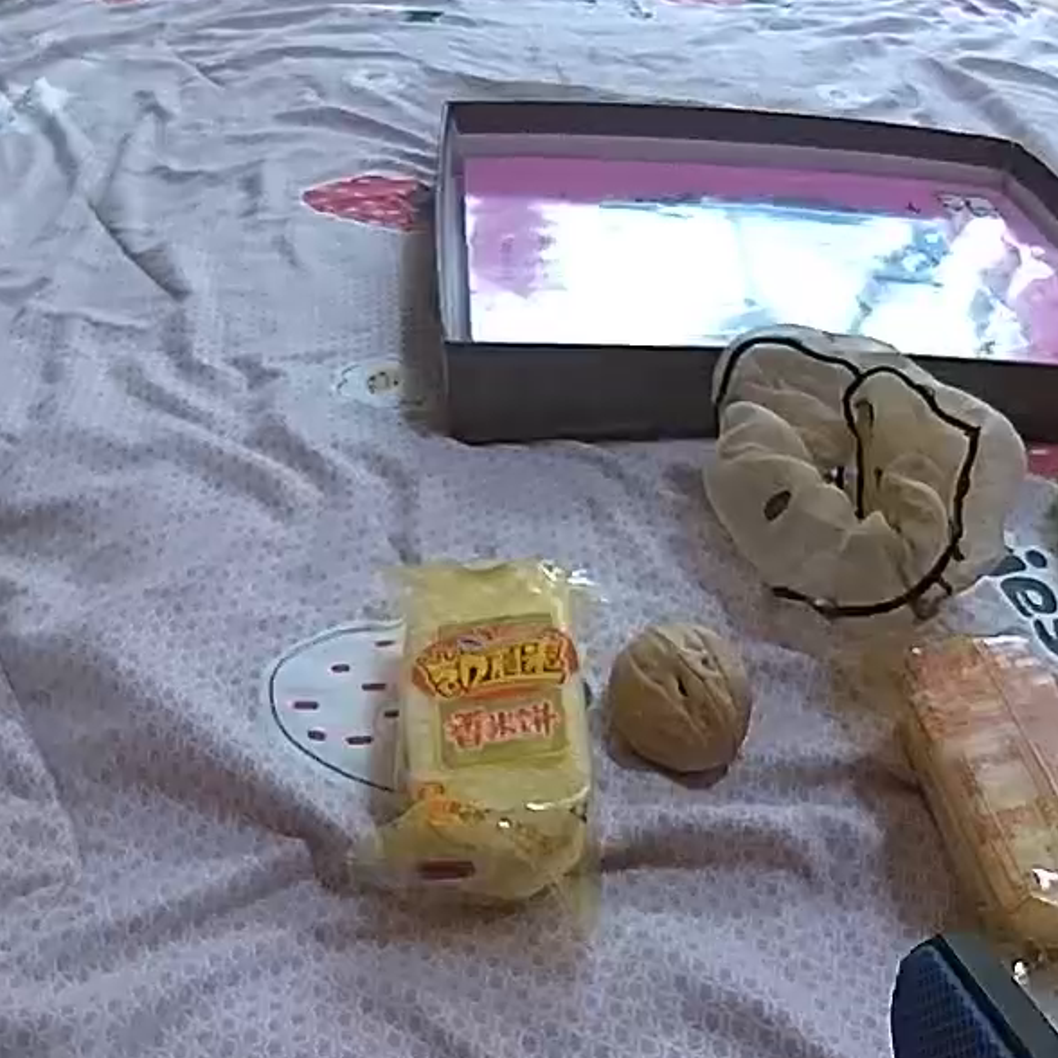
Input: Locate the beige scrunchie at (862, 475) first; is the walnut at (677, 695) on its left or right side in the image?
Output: Left.
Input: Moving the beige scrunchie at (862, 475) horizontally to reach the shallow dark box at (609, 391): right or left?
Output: Left.
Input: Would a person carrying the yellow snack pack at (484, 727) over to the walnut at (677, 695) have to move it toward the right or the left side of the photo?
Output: Right.
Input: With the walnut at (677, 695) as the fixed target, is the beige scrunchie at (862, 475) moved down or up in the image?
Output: Down.
